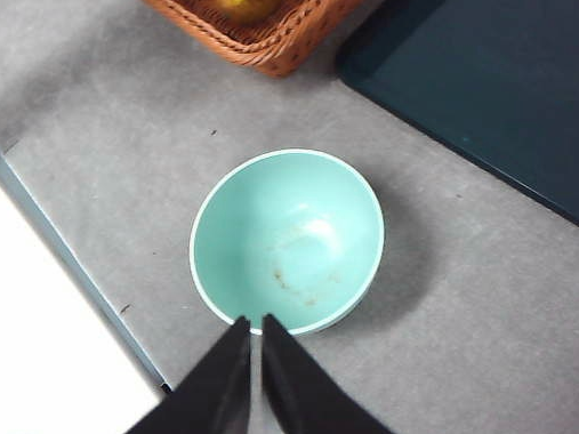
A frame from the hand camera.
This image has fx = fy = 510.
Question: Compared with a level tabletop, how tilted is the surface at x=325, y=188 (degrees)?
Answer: Around 62 deg

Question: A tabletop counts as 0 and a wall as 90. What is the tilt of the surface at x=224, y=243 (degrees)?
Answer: Around 64 deg

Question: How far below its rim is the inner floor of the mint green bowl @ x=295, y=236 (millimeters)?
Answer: Around 51 millimetres

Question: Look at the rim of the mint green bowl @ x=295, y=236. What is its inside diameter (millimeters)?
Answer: Around 112 millimetres

